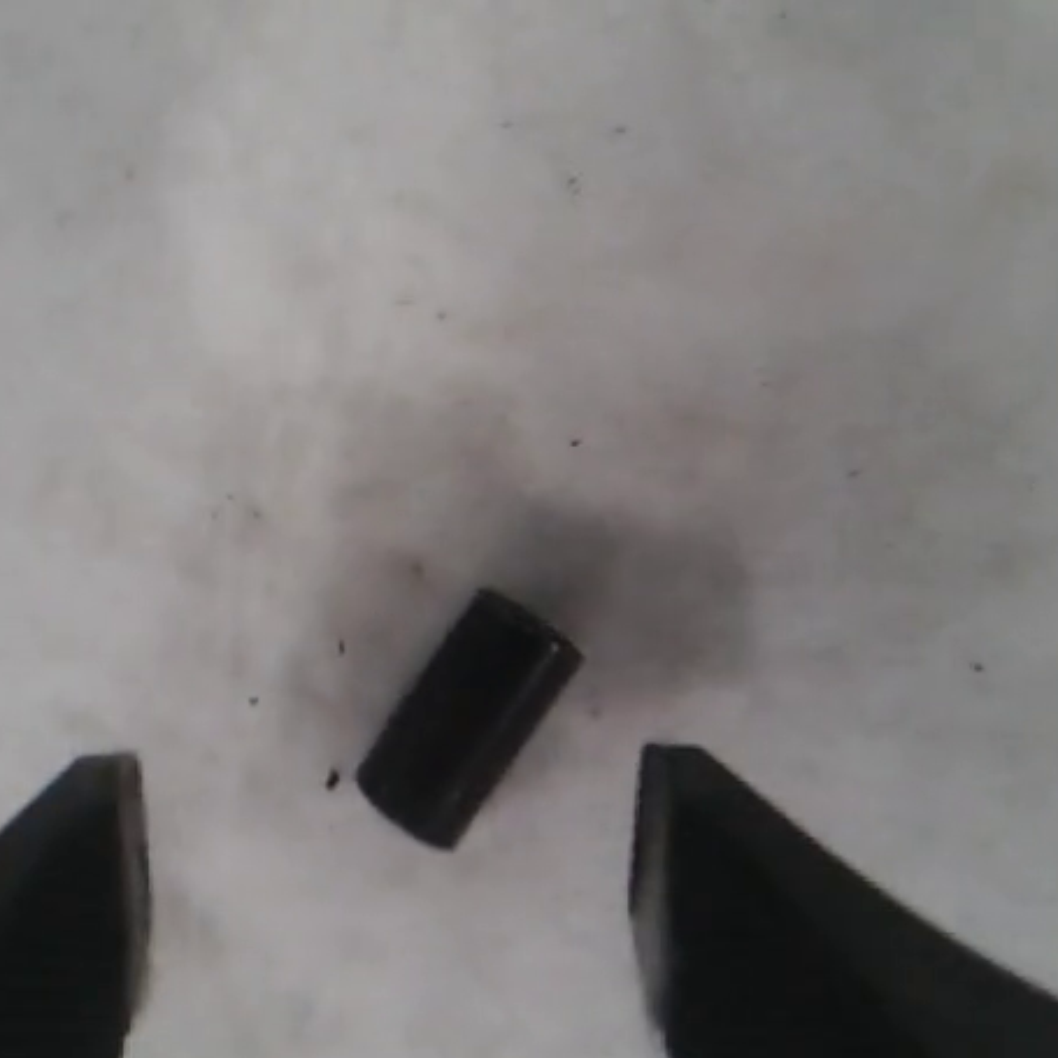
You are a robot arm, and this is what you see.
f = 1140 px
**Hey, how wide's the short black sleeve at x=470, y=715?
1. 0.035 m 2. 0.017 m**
2.

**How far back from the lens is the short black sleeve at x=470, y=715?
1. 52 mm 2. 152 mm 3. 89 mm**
2.

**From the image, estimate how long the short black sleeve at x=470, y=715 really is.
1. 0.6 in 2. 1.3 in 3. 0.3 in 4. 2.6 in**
2.

